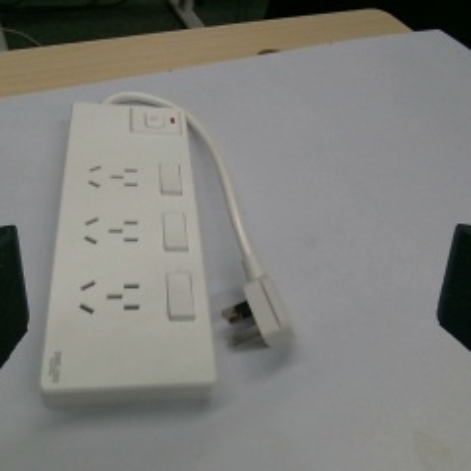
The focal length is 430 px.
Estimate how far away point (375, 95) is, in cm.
43.3
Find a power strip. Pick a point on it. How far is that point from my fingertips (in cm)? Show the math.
Where the fingertips would meet: at (240, 264), depth ≈ 11.4 cm
Power strip: at (126, 261), depth ≈ 24.2 cm
Forward = object depth - fingertip depth = 24.2 - 11.4 = 12.8 cm
Right of the fingertips ≈ -5.4 cm
Down from the fingertips ≈ 0.7 cm
Distance = √(forward² + right² + down²) = √(12.8² + (-5.4)² + 0.7²) = 13.9 cm
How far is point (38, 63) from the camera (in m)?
0.411
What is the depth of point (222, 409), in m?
0.226
